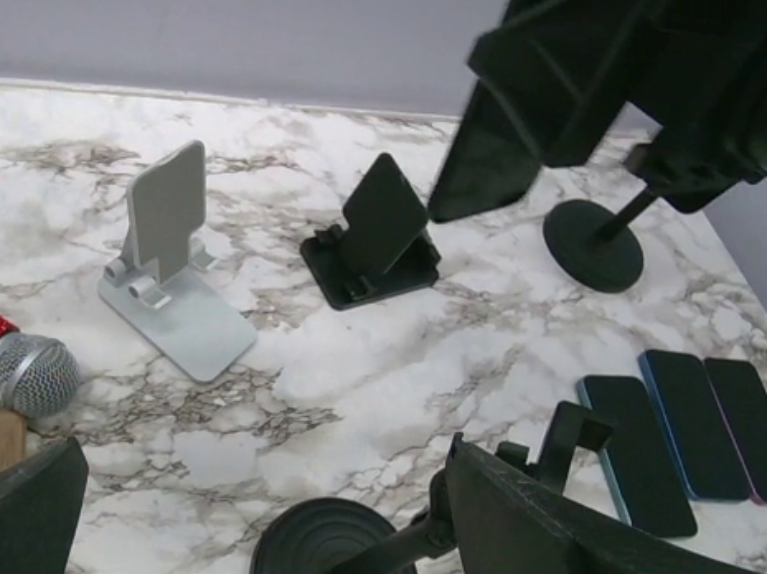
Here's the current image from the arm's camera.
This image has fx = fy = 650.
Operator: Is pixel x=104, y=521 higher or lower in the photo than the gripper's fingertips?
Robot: lower
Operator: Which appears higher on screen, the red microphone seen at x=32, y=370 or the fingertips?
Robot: the red microphone seen at x=32, y=370
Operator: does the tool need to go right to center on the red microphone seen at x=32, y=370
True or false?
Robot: false
